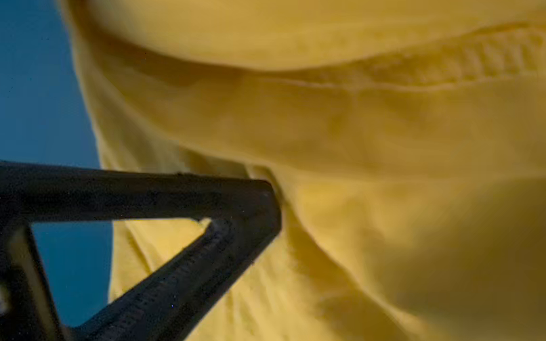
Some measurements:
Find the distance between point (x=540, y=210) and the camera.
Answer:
Roughly 8.9 centimetres from the viewpoint.
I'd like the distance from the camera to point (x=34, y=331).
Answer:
That's 8.4 centimetres.
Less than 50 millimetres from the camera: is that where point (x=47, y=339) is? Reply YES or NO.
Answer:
NO
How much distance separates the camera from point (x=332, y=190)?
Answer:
Close to 11.4 centimetres.
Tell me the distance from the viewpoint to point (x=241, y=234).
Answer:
Approximately 11.7 centimetres.
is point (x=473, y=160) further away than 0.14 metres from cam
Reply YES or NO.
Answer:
NO
